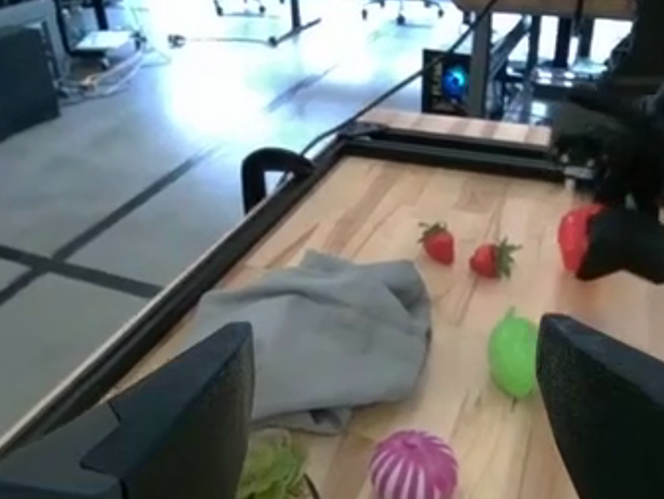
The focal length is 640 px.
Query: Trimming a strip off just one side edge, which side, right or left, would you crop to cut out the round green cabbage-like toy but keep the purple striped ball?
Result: right
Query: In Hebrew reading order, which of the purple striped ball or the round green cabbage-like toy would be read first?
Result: the round green cabbage-like toy
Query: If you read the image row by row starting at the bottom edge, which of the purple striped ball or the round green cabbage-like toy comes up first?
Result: the purple striped ball
